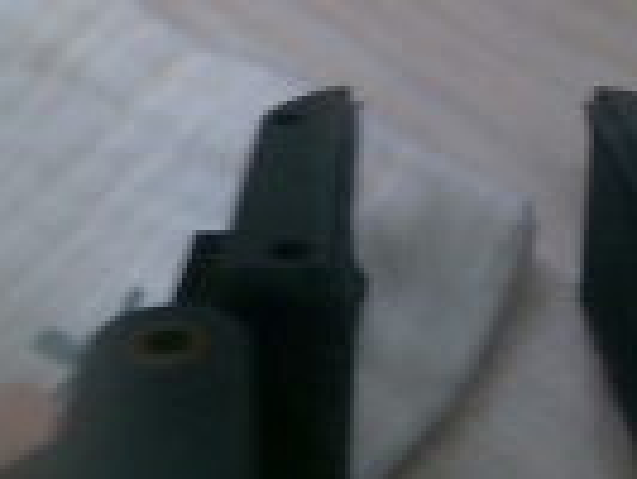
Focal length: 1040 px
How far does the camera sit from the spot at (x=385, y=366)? I'd estimate 3.7 in.
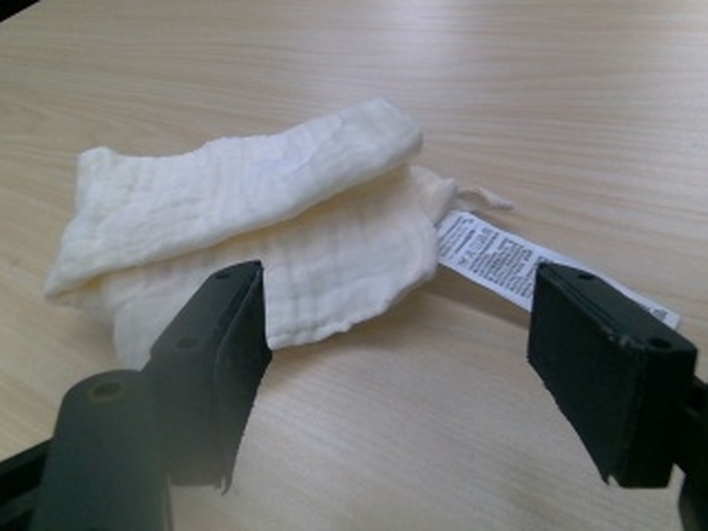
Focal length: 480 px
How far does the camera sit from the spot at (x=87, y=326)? I'd estimate 8.0 in.
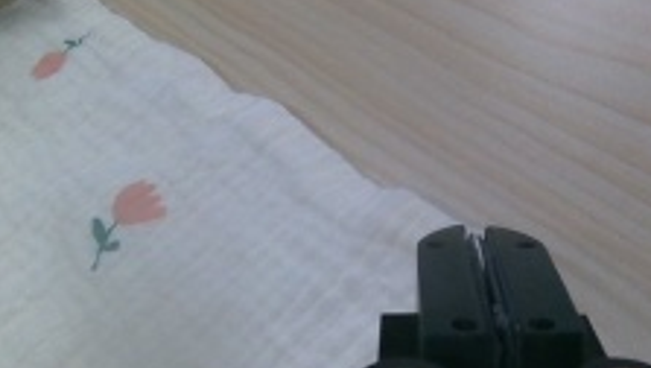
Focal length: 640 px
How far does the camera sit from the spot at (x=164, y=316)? I'd estimate 6.6 in.
